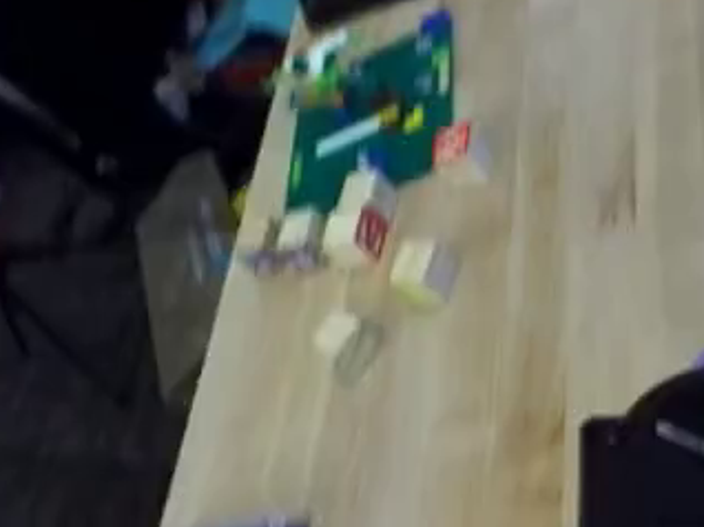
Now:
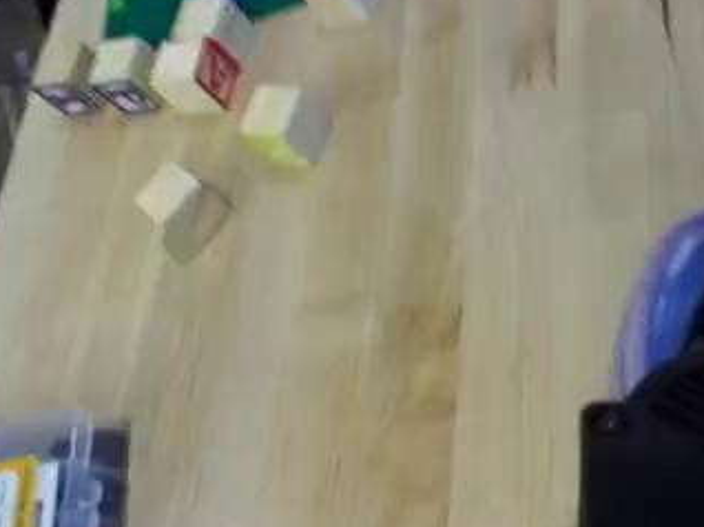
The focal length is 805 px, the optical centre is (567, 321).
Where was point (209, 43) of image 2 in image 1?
[365, 212]
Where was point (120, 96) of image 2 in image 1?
[299, 256]
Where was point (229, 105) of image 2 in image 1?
[380, 257]
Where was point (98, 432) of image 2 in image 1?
out of view
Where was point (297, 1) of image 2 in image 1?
[431, 171]
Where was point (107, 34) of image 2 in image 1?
[288, 206]
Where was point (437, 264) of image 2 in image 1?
[544, 378]
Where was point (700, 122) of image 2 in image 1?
out of view
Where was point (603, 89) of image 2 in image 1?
[673, 226]
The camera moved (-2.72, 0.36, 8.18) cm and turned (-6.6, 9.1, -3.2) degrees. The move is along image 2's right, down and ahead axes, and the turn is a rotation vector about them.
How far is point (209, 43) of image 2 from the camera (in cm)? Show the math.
In image 1: (365, 212)
Lens distortion: small
Corrected for the turn = (365, 212) rotated by (6.6, -9.1, 3.2) degrees = (225, 91)
Disparity in y = 91 - 43 = 48 px
Pixels from centre = 91 - 321 = -230 px
Depth = (focal length * move down - pixels from centre * move ahead) / disparity = (805 * 0.36 - (-230) * 8.18) / 48 = (289.8 - (-1881.4)) / 48 = 2171.2 / 48 = 45.2 cm
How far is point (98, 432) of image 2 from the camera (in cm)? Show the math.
In image 1: out of view, so can't triangulate
Estimated depth: about 39.3 cm
